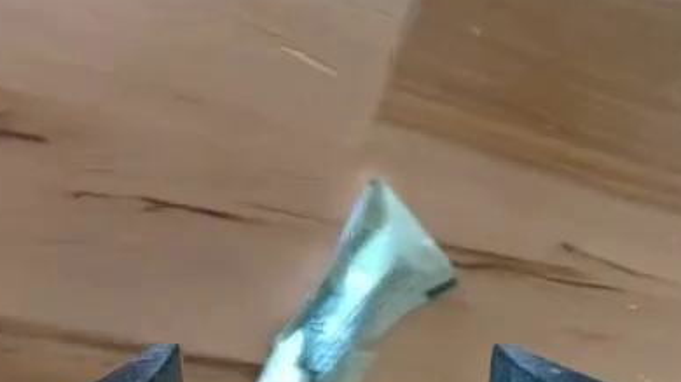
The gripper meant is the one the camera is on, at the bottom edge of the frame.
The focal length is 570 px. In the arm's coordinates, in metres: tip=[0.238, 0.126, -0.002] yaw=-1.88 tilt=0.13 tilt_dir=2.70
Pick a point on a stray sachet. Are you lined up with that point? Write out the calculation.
Stray sachet: at (392, 272)
Going straight down, the gripper lands at: (340, 337)
Gap right in the picture ≈ 0.009 m
Gap up in the picture ≈ 0.013 m
Picture right, in the arm's axes = (cos(yaw), sin(yaw)) = (cos(-1.88), sin(-1.88)) = (-0.304, -0.953)
Picture up, in the arm's axes = (-sin(yaw), cos(yaw)) = (0.953, -0.304)
Move = gap right × picture right + gap up × picture up = 0.009 × (-0.304, -0.953) + 0.013 × (0.953, -0.304) = (0.010, -0.013) m
New position = tip + move = (0.238, 0.126) + (0.010, -0.013) = (0.248, 0.113) m
Length of the move = √(0.010² + (-0.013)²) = 0.016 m
Lined up (within 0.02 m)? 0.016 < 0.02, so yes
